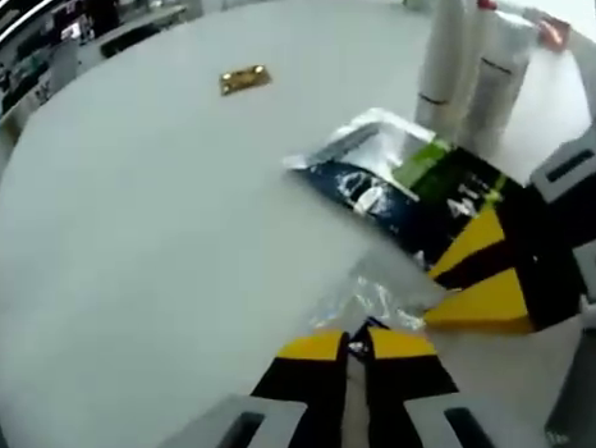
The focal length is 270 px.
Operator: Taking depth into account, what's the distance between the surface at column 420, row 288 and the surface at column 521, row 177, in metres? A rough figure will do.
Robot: About 0.15 m, straight-line.
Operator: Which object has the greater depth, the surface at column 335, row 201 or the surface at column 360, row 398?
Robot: It would be the surface at column 335, row 201.
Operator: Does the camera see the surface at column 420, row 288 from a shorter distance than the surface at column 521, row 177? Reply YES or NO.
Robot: YES
